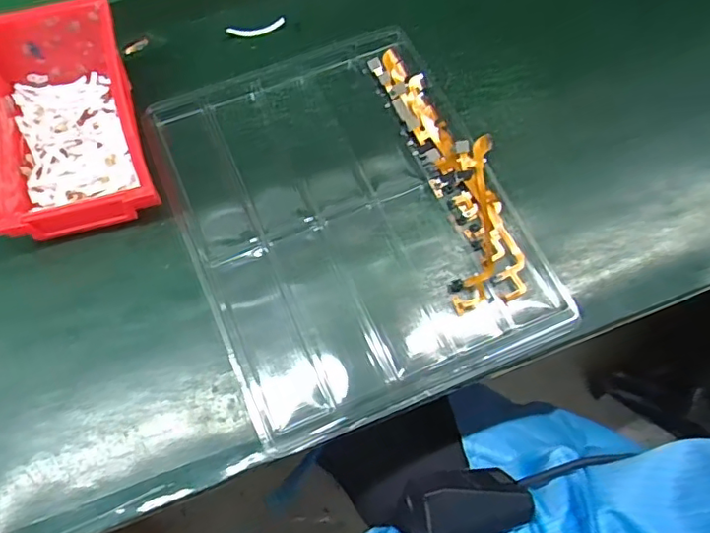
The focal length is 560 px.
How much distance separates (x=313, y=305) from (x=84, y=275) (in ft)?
0.527

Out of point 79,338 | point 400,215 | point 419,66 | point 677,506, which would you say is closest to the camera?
point 677,506

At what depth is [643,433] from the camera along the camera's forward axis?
1.148 metres

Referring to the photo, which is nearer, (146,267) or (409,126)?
(146,267)

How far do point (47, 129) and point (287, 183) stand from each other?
0.187m

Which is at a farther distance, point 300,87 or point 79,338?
point 300,87

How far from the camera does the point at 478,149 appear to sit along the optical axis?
0.418m

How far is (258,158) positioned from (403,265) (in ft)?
0.437

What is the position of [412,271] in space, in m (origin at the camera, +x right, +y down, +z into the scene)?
(0.038, 0.003, 0.391)

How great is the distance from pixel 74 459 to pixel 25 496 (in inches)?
1.31

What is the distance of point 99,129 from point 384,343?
265 mm

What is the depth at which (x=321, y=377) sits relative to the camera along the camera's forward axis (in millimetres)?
357

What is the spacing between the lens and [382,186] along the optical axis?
0.411 m

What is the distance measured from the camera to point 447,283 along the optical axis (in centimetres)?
39.2

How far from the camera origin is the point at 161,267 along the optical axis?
1.246 ft

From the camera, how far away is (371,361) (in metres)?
0.364

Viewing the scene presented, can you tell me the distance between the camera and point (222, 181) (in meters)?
0.406

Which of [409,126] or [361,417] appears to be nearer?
[361,417]

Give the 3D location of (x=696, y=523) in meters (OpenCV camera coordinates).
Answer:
(0.167, 0.127, 0.293)

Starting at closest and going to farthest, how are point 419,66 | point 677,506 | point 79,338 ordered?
point 677,506, point 79,338, point 419,66

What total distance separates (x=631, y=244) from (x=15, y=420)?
43.2cm

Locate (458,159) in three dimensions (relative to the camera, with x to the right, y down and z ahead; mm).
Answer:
(75, -79, 421)

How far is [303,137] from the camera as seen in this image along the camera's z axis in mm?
417
